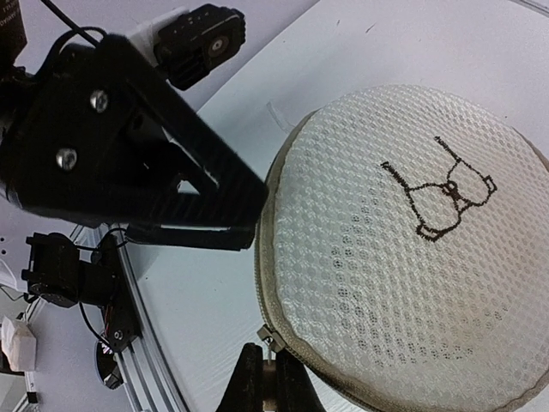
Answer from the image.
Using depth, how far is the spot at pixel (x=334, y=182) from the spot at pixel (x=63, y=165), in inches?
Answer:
Approximately 4.0 inches.
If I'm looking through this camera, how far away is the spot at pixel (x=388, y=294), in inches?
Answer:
Roughly 3.8 inches from the viewpoint.
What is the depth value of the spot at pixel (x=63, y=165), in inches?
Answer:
The depth is 2.9 inches.
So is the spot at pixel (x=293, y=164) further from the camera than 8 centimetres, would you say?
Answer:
yep
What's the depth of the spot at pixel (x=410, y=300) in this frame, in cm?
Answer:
9.4 centimetres or so.
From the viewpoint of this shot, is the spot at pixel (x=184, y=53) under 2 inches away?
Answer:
nope
